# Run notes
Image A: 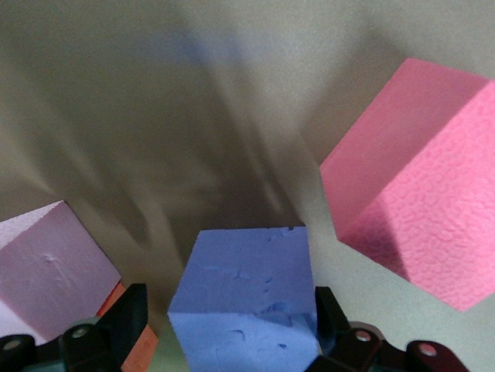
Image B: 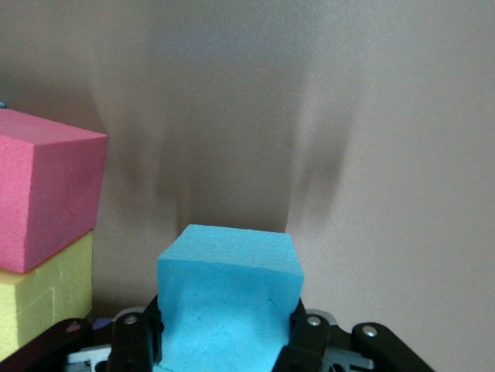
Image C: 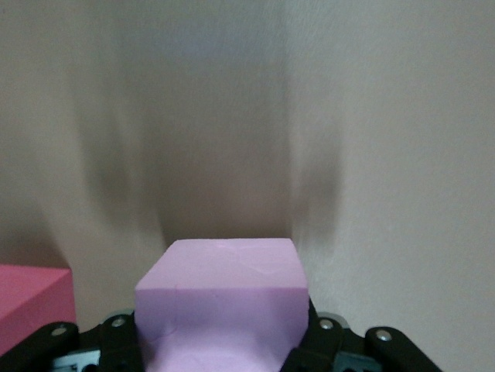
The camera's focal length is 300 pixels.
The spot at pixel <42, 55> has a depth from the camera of 16.3 cm.
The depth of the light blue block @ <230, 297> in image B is 11.8 cm.
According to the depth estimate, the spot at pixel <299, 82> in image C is 15.7 cm from the camera.
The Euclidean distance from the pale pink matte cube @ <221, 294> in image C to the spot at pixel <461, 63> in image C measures 16.1 cm.
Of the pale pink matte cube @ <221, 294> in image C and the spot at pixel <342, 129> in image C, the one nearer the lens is the pale pink matte cube @ <221, 294> in image C.
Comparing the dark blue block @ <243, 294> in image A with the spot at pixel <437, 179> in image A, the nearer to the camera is the spot at pixel <437, 179> in image A.
